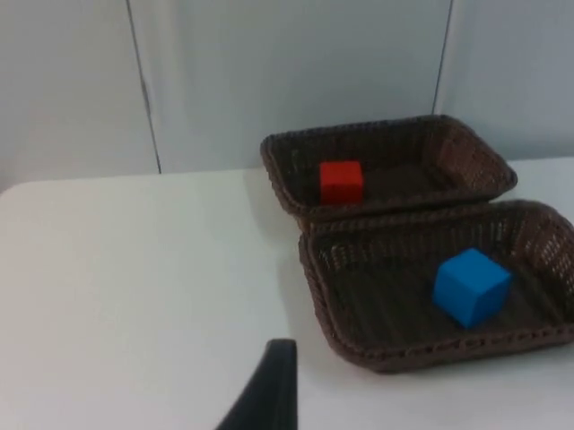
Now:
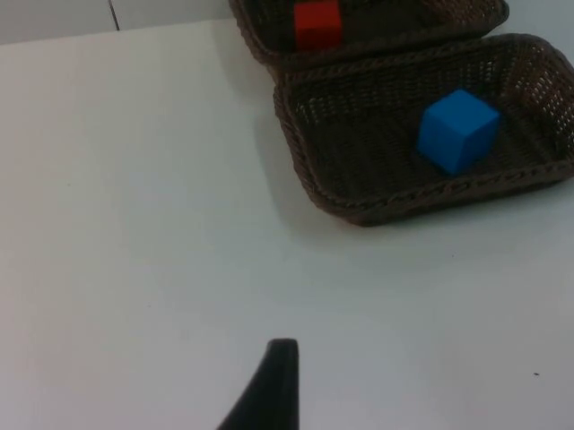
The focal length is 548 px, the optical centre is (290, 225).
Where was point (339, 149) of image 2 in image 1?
[358, 296]
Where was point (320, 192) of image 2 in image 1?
[340, 340]
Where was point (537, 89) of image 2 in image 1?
[546, 250]
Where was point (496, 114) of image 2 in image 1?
[508, 274]
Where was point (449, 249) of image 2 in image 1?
[466, 405]
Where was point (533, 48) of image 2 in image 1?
[541, 215]
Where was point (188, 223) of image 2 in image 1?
[210, 361]
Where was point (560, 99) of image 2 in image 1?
[568, 262]
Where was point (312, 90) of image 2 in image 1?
[334, 240]
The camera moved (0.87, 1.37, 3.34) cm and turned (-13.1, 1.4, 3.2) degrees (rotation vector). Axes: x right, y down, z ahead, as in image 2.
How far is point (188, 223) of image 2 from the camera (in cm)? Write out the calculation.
In image 1: (210, 361)
Lens distortion: small
With the camera's turn undone = (210, 361) rotated by (13.1, -1.4, -3.2) degrees = (203, 238)
Shift in x = 203 - 188 = 15 px
Pixels from centre = 203 - 290 = -87 px
Depth = (focal length × move right - pixels from centre × move ahead) / shift = (548 × 0.87 - (-87) × 3.34) / 15 = (476.76 - (-290.58)) / 15 = 767.34 / 15 = 51.2 cm
